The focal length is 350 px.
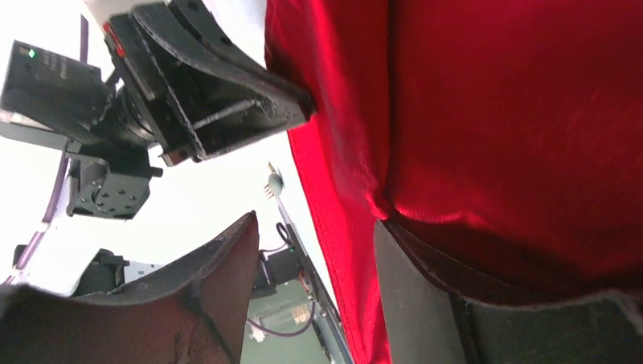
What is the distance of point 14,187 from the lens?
0.758 meters

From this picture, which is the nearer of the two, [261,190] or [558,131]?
[558,131]

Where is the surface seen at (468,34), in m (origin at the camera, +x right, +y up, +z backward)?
(0.032, 0.032, -0.075)

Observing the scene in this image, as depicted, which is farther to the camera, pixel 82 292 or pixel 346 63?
pixel 82 292

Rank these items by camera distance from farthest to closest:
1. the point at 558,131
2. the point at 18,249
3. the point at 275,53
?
1. the point at 18,249
2. the point at 275,53
3. the point at 558,131

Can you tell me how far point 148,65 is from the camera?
0.690ft

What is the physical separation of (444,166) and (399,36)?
3.9cm

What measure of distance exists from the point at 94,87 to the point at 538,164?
0.961ft

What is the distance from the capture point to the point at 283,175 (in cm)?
54.7

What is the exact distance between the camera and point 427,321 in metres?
0.079

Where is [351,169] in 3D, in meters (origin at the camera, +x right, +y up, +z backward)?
(0.012, 0.005, -0.142)

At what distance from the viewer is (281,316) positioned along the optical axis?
105.7 cm

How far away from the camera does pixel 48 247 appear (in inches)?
13.84

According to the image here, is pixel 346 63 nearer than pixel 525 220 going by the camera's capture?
No

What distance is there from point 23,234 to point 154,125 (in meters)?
0.823

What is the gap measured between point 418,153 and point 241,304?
0.076m

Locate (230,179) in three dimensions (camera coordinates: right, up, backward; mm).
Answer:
(-244, 6, -926)

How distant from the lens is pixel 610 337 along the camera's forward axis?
0.034 m

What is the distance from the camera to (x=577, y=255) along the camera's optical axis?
69 mm

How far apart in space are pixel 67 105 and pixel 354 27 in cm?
24.2

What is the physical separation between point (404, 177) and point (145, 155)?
0.277 meters

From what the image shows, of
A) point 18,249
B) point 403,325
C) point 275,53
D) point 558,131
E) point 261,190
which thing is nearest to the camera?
point 558,131

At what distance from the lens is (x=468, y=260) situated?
0.104 m
